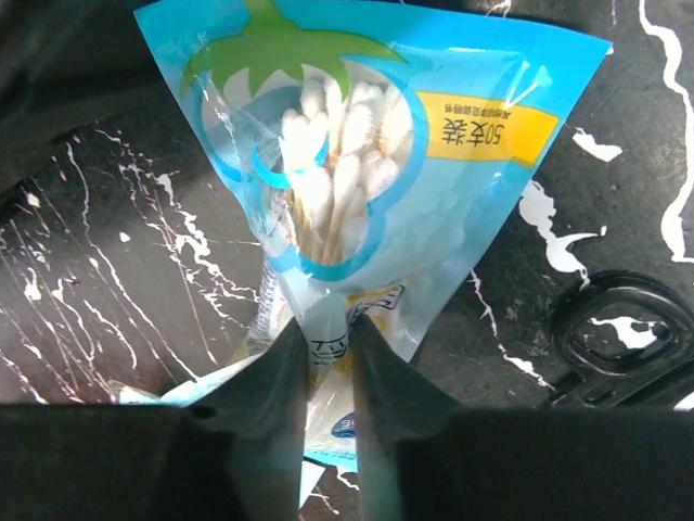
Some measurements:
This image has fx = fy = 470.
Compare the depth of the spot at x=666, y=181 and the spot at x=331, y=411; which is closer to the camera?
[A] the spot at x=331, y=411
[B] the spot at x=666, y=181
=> [B] the spot at x=666, y=181
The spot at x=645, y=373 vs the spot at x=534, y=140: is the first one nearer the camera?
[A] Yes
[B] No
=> [B] No
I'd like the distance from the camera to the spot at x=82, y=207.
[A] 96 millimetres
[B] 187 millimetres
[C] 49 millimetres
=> [B] 187 millimetres
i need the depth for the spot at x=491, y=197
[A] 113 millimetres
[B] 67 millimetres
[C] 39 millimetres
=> [A] 113 millimetres
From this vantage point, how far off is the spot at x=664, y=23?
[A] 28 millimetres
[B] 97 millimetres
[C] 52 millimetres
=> [B] 97 millimetres
